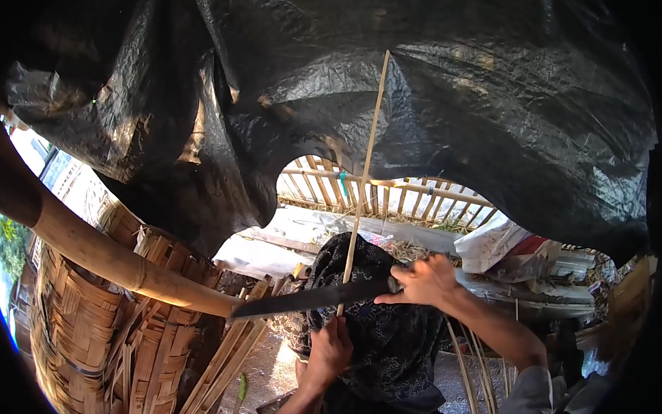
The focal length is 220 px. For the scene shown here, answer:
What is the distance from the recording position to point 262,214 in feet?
3.201

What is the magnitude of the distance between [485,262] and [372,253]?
905 millimetres

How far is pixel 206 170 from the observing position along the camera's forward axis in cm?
96.1

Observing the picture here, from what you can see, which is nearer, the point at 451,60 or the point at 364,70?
the point at 451,60

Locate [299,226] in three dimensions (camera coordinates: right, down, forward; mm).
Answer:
(-220, 136, 1530)

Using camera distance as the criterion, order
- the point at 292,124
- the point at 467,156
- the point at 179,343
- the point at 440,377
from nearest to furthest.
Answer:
the point at 440,377 → the point at 179,343 → the point at 467,156 → the point at 292,124

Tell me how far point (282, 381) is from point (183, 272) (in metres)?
0.451

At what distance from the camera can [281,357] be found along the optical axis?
562mm

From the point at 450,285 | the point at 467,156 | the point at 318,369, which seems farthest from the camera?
the point at 467,156

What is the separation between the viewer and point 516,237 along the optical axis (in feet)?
2.397

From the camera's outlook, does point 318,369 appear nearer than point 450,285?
Yes

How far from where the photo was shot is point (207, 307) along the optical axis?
51.2cm

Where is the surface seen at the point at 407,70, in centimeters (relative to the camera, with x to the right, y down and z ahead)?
(24.6, -43.2, 57.6)

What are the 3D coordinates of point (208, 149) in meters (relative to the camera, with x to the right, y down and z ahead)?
(-0.545, -0.253, 0.856)

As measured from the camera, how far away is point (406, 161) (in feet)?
2.678

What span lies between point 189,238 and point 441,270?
1404 mm

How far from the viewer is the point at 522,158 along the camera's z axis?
48.8 cm

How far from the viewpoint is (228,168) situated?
0.861 meters

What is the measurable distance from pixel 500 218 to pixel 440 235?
41.0 cm

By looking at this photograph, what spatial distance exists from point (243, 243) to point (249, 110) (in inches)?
40.96

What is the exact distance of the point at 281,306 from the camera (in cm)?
33.2

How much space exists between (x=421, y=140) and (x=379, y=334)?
0.693 m

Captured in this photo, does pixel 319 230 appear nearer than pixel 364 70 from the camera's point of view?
No
